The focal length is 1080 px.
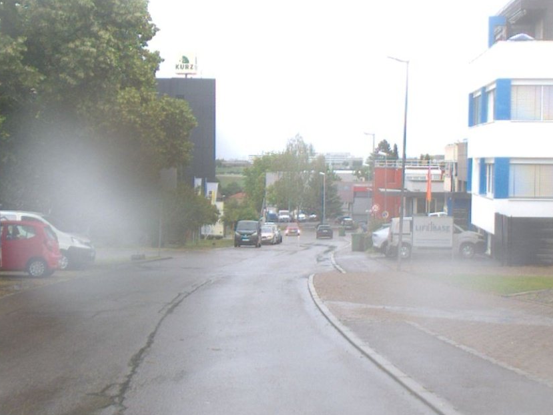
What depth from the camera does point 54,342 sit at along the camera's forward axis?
14441 millimetres

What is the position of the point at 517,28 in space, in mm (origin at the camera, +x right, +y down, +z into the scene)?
(11382, -8055, 51380)

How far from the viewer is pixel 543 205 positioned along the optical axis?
1835 inches

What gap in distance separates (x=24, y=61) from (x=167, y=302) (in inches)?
223

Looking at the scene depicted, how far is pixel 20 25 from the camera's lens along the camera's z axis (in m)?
26.0

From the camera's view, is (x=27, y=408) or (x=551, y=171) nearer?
(x=27, y=408)

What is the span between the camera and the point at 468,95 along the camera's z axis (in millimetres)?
56870

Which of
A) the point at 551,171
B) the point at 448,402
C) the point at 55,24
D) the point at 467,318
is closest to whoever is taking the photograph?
the point at 448,402

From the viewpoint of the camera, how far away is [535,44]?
4634cm

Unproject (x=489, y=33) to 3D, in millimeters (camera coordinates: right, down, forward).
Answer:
(10113, -7891, 51669)

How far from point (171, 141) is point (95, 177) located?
311 cm

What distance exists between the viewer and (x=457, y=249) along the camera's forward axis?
47700mm

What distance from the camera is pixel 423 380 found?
1149 centimetres

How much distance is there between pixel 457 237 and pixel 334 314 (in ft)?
93.7

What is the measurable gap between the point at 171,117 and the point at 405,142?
8.40 m

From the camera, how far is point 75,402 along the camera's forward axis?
30.9ft

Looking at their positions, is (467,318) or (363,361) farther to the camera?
(467,318)

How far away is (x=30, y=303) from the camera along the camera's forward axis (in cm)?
2123

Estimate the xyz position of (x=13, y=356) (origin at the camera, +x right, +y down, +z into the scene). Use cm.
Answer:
(-316, 170, 1278)

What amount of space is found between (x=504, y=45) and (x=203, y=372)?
3715 centimetres

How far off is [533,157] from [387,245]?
26.3ft

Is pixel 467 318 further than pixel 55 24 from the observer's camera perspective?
No

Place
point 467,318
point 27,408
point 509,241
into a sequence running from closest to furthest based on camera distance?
1. point 27,408
2. point 467,318
3. point 509,241
